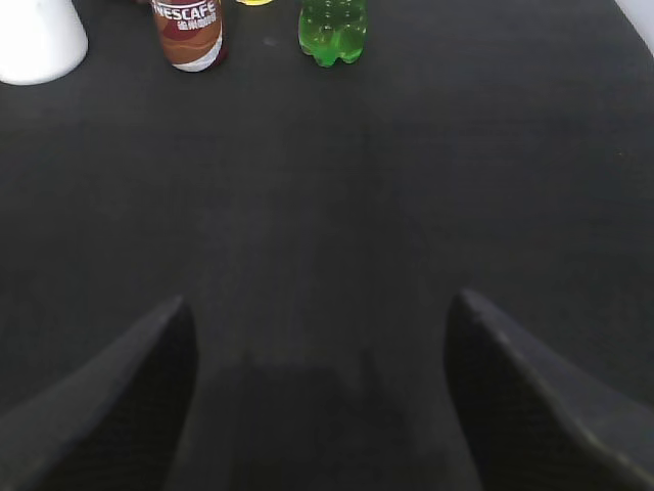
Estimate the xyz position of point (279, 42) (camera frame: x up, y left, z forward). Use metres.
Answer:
(0.164, 0.044, 0.447)

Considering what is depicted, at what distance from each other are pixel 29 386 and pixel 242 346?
113mm

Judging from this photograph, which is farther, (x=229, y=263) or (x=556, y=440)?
(x=229, y=263)

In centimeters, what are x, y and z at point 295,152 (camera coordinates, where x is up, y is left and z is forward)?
(5.5, 2.5, 37.1)

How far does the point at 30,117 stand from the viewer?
1.271 ft

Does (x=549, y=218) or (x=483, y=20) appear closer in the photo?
(x=549, y=218)

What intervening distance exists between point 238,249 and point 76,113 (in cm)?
18.5

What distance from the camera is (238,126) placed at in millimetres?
386

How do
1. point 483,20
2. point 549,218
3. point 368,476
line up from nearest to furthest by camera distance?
point 368,476
point 549,218
point 483,20

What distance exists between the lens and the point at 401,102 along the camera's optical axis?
40.3 cm

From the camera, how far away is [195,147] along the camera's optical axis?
37.2cm

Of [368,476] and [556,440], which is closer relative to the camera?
[556,440]

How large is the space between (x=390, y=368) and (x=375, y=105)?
0.21 meters

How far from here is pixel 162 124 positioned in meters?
0.39

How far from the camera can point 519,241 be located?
0.33 meters

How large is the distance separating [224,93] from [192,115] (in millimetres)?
34

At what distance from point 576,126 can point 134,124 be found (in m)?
0.34

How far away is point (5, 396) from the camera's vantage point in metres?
0.27

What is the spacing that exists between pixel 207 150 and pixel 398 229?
0.15m

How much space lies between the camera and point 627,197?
350mm

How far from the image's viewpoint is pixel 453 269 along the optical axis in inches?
12.41

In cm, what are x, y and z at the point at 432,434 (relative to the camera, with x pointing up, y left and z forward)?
(-10.6, -5.3, 25.9)

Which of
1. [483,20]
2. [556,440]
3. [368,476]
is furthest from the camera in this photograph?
[483,20]
